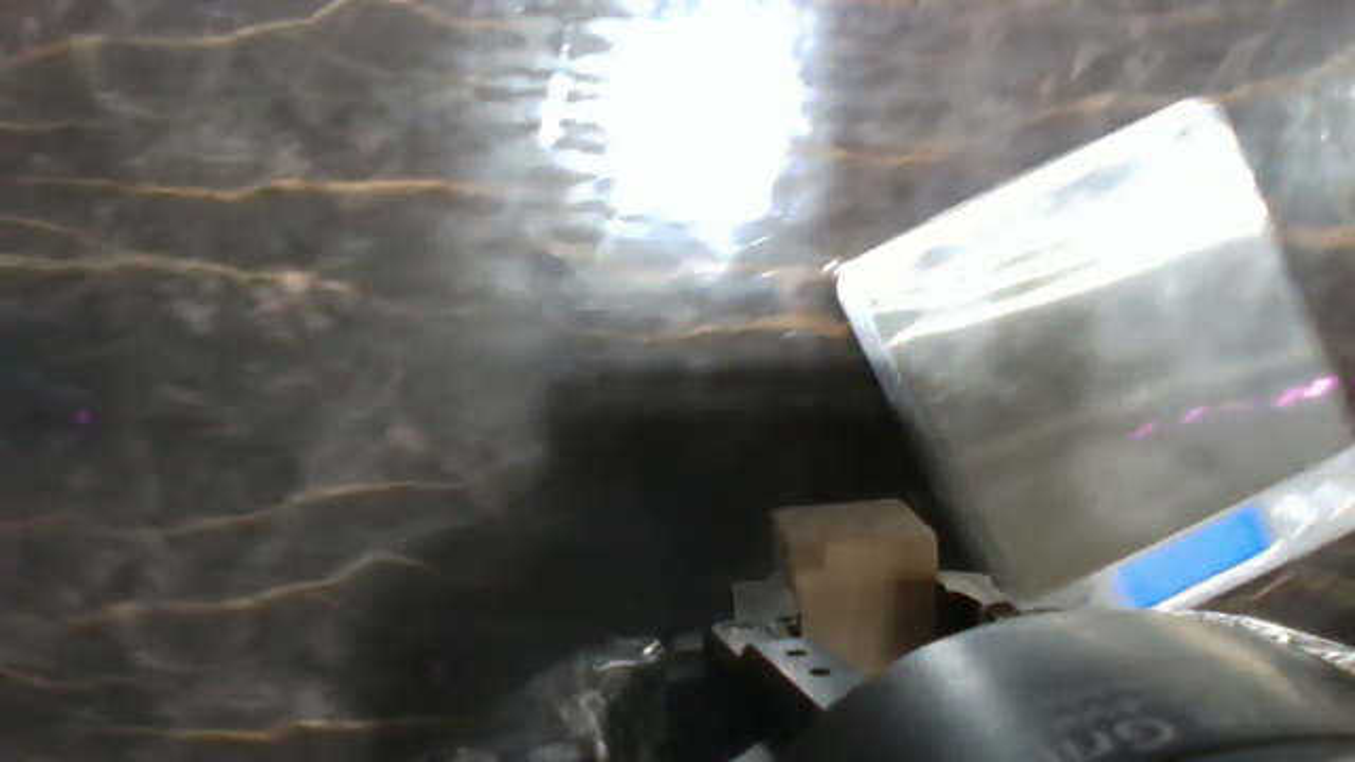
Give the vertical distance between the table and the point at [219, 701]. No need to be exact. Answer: 0 mm
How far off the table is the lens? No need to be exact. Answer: 256 mm
